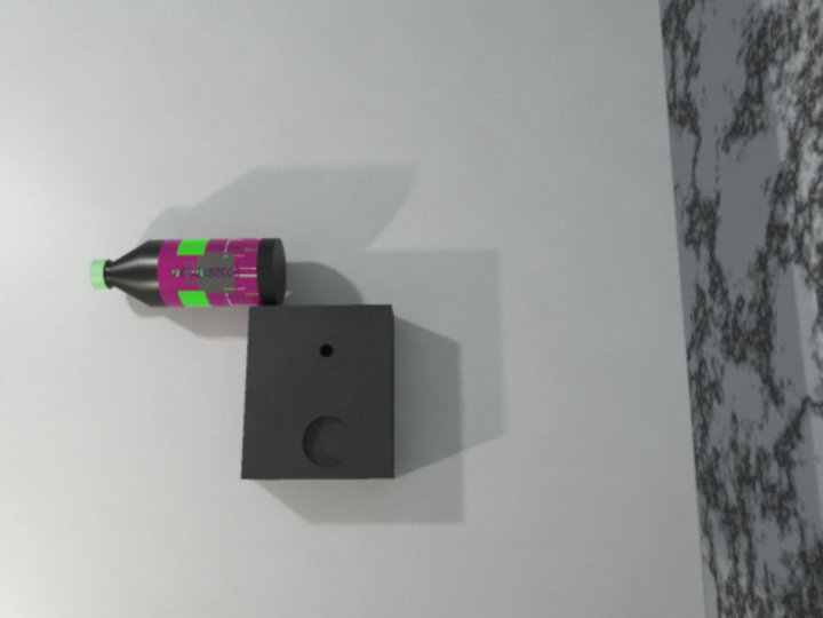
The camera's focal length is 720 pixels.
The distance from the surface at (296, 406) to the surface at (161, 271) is 17.8 cm.
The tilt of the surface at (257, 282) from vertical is 56 deg.
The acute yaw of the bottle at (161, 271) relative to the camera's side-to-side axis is 0 deg.
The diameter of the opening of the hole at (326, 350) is 1.3 cm.
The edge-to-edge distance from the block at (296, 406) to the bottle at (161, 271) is 0.4 cm.
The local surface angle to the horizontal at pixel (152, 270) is 12 deg.
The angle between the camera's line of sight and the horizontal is 76 deg.
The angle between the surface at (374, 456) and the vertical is 90 deg.
